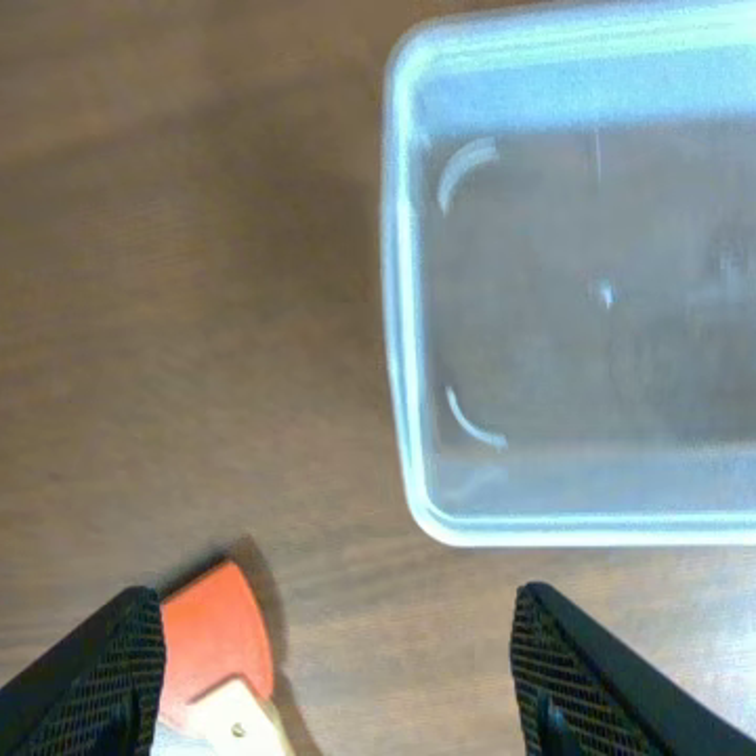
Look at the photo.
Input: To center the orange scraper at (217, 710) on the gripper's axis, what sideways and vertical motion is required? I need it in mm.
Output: 66 millimetres left, 245 millimetres down
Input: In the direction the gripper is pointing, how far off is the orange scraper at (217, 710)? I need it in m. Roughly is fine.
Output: 0.18 metres
